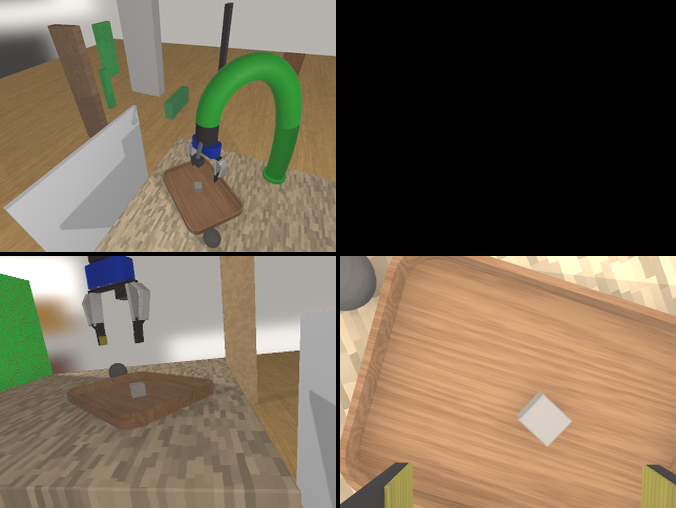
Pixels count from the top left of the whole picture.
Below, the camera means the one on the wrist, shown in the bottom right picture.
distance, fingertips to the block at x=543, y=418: 9.3 centimetres
